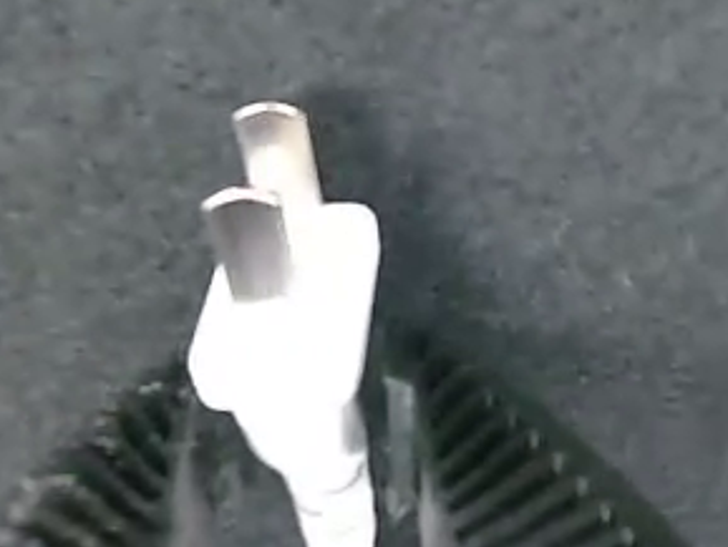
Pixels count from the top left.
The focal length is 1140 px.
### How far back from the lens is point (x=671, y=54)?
10.5 cm

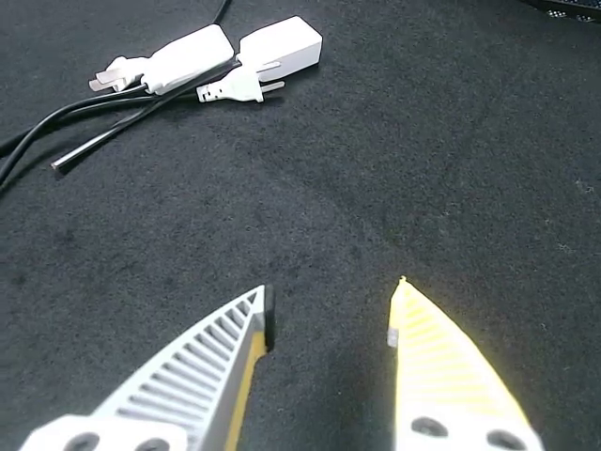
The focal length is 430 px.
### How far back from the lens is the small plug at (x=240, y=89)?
25.4 cm

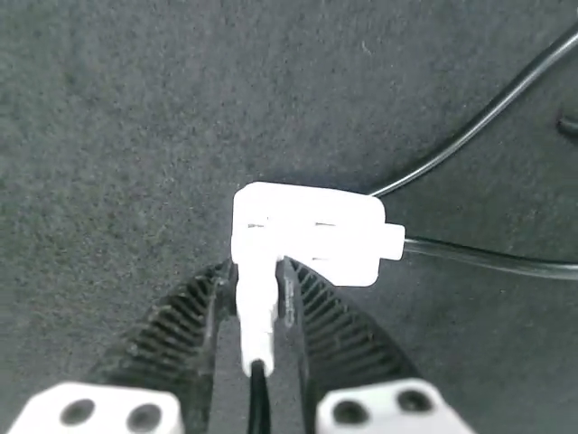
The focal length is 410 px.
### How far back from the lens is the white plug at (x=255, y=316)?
12.2 cm

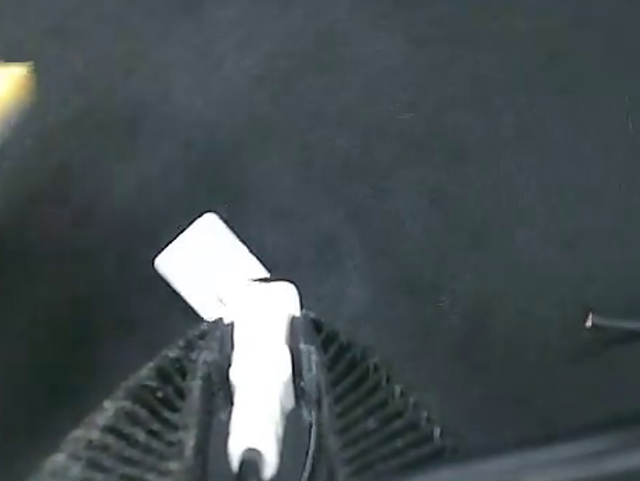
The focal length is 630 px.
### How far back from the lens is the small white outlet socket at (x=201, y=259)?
25.3 cm

